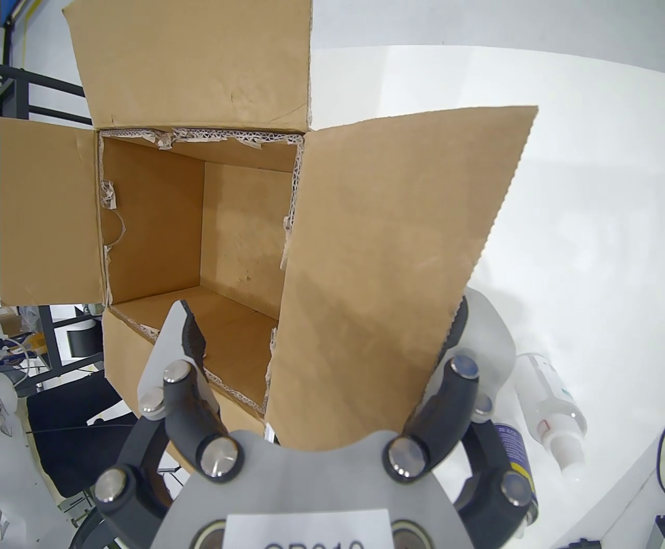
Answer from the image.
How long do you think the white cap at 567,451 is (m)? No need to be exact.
0.03 metres
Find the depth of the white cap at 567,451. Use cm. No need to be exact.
15 centimetres
